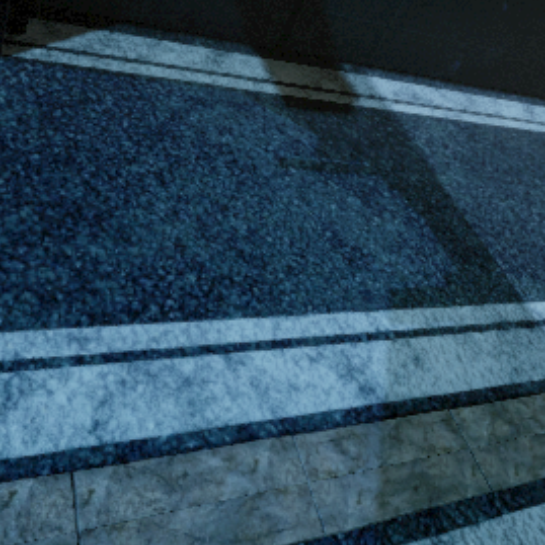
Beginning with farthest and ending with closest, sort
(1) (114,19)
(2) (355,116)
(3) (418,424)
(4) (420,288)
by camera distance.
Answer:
(2) (355,116)
(1) (114,19)
(4) (420,288)
(3) (418,424)

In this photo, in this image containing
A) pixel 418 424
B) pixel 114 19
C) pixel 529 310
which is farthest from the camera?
pixel 114 19

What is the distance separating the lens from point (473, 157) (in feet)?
24.4

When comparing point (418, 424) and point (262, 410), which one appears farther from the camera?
point (418, 424)

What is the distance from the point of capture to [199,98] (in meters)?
6.12

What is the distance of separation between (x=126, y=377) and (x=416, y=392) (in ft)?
6.64

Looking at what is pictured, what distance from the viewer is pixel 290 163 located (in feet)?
19.6

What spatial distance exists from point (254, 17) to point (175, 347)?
13.8 feet

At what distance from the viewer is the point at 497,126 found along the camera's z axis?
829 centimetres

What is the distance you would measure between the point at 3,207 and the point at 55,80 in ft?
5.31

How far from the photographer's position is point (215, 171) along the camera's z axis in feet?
18.0

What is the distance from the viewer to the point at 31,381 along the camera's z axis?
3.77m

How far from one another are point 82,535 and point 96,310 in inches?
50.3

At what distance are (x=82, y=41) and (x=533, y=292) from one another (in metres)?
4.88

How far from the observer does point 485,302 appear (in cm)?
569

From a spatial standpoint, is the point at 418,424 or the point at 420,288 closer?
the point at 418,424

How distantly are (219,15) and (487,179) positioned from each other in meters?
3.53

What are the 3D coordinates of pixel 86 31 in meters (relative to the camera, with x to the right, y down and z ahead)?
(-1.84, -2.40, 6.15)

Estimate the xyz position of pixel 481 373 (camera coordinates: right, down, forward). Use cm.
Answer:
(160, 71, 513)

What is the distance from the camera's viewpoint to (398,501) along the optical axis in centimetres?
412

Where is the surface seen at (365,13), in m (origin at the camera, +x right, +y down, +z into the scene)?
(1.12, -3.11, 7.24)

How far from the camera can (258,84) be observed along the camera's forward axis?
6708 millimetres

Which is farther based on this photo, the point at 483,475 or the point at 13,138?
the point at 13,138
